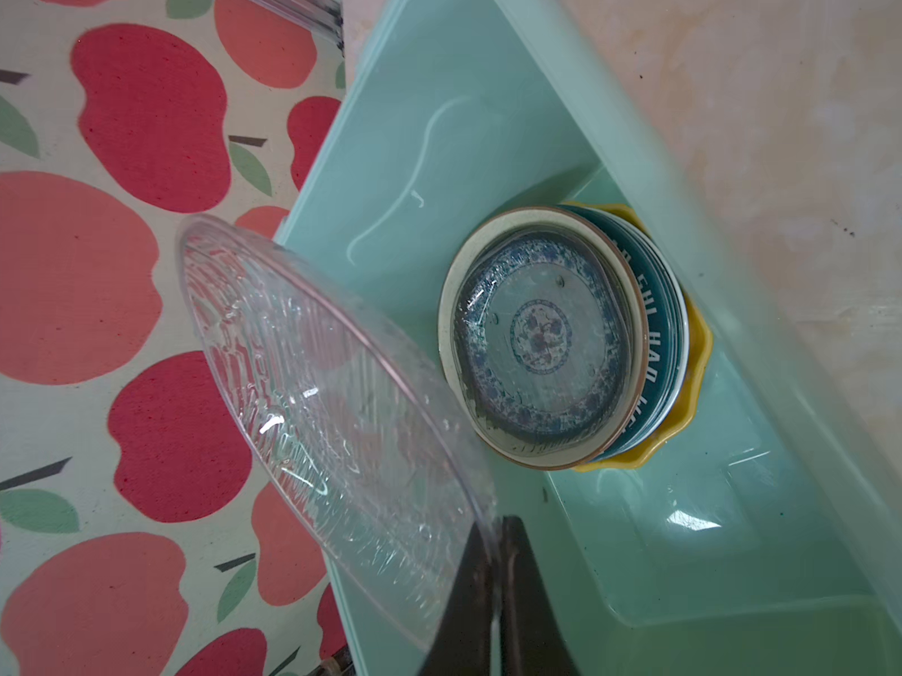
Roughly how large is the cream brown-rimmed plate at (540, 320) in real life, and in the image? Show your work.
Physical size ≈ 17.5 cm
Edge pixels: (542, 207), (542, 468)
Size in the image = 468 - 207 = 261 px
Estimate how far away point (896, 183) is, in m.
0.20
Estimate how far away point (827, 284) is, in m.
0.22
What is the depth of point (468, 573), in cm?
7.3
